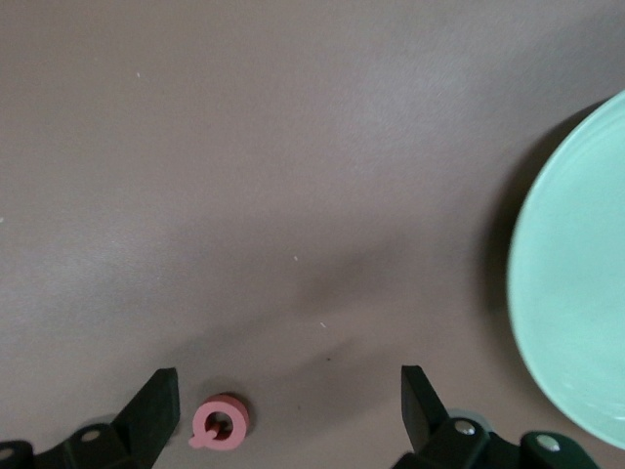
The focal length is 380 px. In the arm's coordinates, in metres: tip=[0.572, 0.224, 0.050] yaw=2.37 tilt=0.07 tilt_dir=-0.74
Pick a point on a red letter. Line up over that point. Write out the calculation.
Red letter: at (221, 423)
Where the gripper would land: (302, 326)
Gap right in the picture ≈ -0.053 m
Gap up in the picture ≈ -0.064 m
Picture right, in the arm's axes = (cos(yaw), sin(yaw)) = (cos(2.37), sin(2.37)) = (-0.717, 0.697)
Picture up, in the arm's axes = (-sin(yaw), cos(yaw)) = (-0.697, -0.717)
Move = gap right × picture right + gap up × picture up = -0.053 × (-0.717, 0.697) + (-0.064) × (-0.697, -0.717) = (0.083, 0.009) m
Target = tip + move = (0.572, 0.224) + (0.083, 0.009) = (0.655, 0.233) m
Length of the move = √(0.083² + 0.009²) = 0.083 m
Lined up to begin with (within 0.02 m)? 0.083 ≥ 0.02, so no
